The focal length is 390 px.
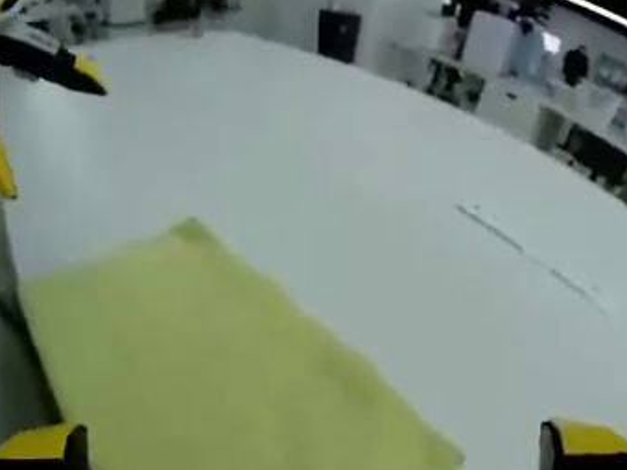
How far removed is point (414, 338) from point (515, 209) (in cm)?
40.4

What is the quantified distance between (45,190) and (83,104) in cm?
40.2

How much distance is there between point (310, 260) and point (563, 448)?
0.35 m

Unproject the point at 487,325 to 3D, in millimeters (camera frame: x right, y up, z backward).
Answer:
(185, -94, -377)

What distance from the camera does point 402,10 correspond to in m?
2.67

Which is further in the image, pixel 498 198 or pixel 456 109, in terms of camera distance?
pixel 456 109

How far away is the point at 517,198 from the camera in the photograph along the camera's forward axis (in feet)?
2.17

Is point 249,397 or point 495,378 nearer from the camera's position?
point 249,397

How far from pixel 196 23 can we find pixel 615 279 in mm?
6530

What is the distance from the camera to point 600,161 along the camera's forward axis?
8.060ft

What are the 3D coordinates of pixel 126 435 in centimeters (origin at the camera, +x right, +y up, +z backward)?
(-13.0, -13.7, -22.2)

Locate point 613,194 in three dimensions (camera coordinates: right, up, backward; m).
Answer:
(2.386, 0.366, -2.443)

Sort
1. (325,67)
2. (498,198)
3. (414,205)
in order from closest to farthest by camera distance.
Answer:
(414,205) → (498,198) → (325,67)

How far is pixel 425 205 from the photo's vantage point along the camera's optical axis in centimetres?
56.7

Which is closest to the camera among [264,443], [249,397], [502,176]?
[264,443]

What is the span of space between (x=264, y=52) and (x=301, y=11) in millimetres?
1927

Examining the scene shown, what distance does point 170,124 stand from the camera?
2.213ft

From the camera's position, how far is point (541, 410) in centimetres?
29.3

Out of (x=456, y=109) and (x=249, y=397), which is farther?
(x=456, y=109)

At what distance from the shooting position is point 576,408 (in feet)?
0.97

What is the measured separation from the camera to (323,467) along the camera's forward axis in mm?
231

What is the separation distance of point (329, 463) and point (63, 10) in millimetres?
5807

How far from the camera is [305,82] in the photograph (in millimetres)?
1061
